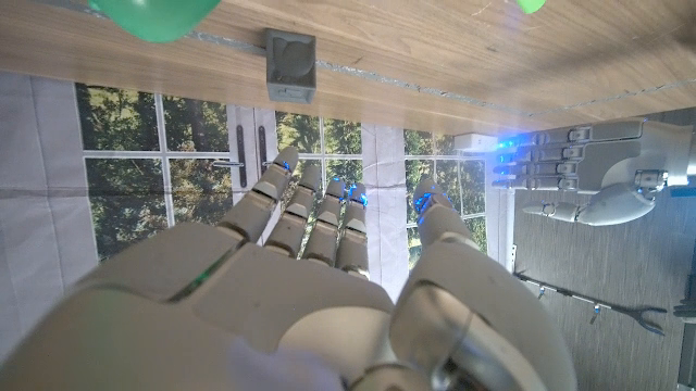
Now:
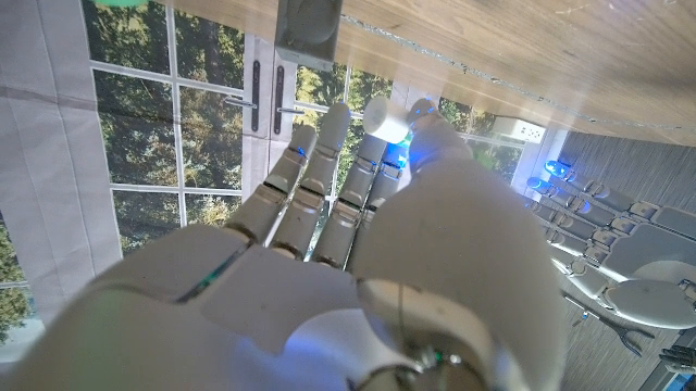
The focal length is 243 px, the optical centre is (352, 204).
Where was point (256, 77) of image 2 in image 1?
[240, 139]
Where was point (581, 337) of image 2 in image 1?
[603, 333]
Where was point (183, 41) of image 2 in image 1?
[171, 120]
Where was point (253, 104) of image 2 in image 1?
[240, 163]
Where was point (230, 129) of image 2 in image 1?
[219, 190]
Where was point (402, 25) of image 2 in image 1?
[363, 57]
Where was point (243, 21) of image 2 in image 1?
[224, 91]
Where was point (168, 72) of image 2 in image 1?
[157, 148]
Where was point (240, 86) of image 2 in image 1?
[226, 149]
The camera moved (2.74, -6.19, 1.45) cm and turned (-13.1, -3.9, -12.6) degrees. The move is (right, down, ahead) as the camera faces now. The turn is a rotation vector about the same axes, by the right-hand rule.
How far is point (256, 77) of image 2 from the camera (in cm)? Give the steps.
Same point in image 1: (240, 139)
Lens distortion: small, but non-square pixels can throw off triangulation
Depth by eye ≈ 48.2 cm
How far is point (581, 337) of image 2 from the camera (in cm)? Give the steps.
Same point in image 1: (603, 333)
Lens distortion: small, but non-square pixels can throw off triangulation
Depth by eye ≈ 157.9 cm
